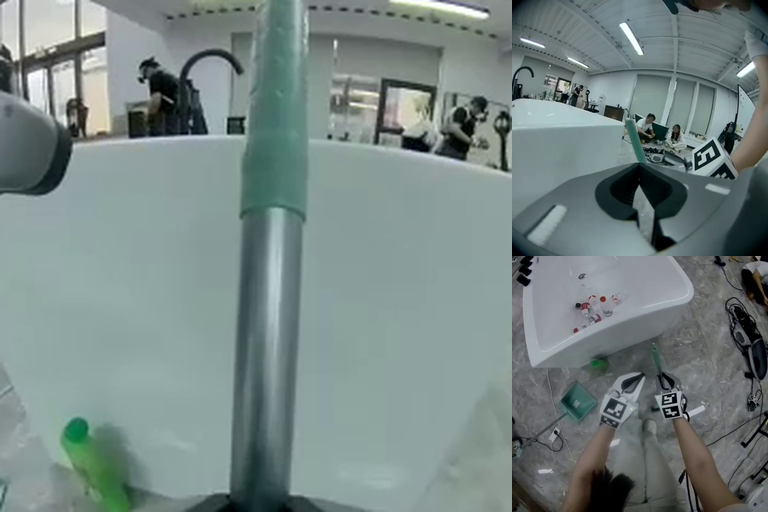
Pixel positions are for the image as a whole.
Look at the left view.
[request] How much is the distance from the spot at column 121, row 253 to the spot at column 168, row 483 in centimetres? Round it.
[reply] about 39 cm
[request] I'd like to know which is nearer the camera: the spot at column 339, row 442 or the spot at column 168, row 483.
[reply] the spot at column 339, row 442
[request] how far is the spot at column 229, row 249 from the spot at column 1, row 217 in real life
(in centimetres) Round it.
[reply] about 29 cm
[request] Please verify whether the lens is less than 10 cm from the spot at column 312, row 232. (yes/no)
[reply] no
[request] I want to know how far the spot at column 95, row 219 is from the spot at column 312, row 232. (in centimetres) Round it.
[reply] about 22 cm
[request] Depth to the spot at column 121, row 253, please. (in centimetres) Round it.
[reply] about 33 cm
